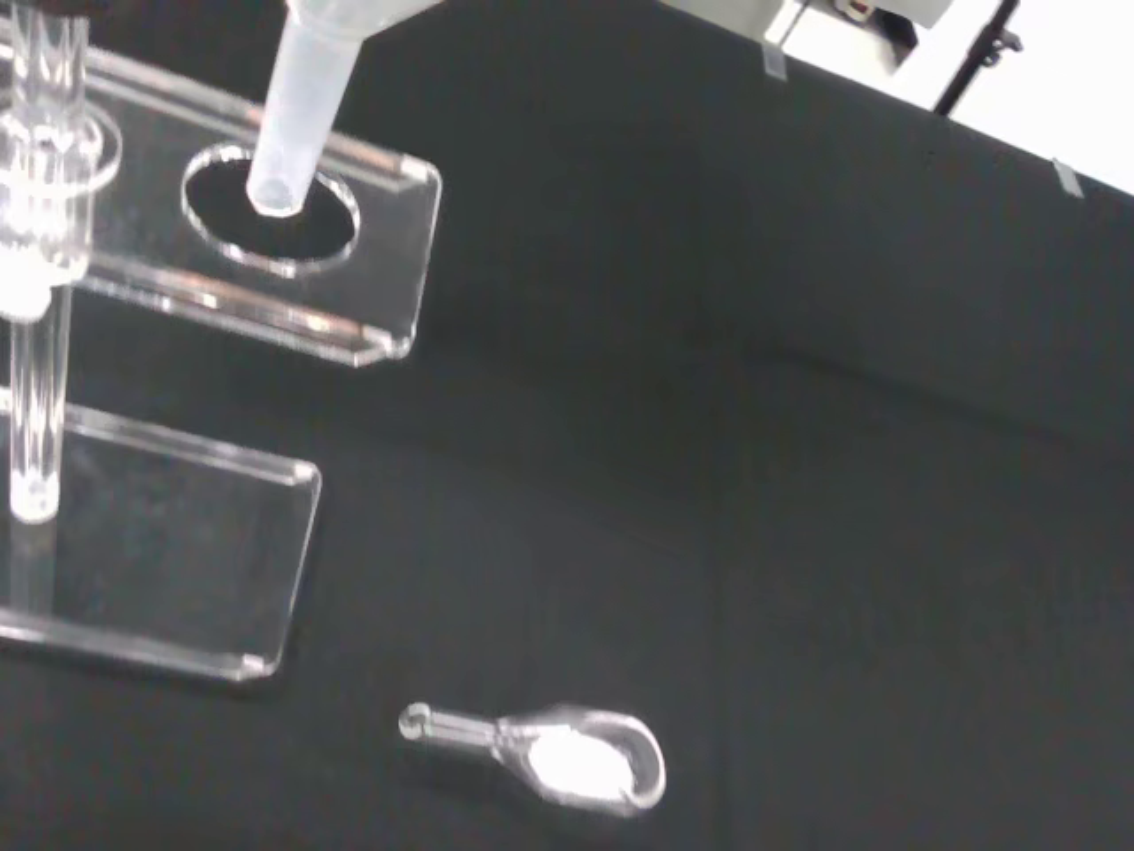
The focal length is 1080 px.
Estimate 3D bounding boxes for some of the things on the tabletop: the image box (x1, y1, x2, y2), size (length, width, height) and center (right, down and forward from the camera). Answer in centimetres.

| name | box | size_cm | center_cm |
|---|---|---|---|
| clear plastic scoop | [399, 704, 666, 817] | [10.4, 3.0, 2.3] | [-1.2, 12.6, 41.9] |

